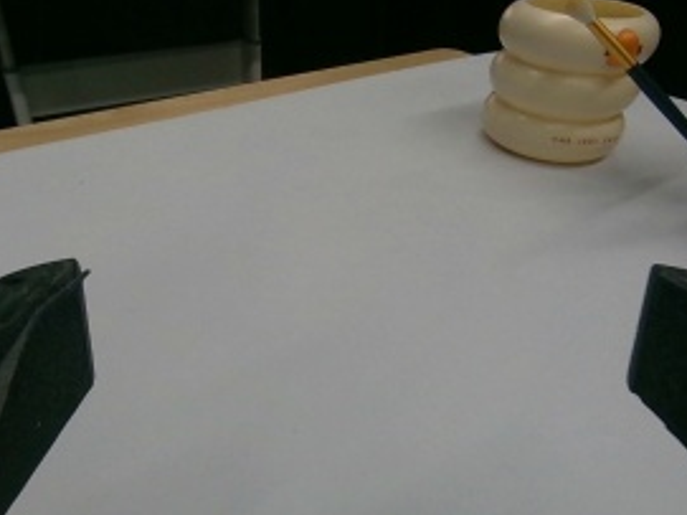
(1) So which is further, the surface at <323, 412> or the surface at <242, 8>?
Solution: surface at <242, 8>
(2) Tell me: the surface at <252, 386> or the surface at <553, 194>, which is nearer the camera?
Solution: surface at <252, 386>
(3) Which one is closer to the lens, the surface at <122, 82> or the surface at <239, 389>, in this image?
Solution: surface at <239, 389>
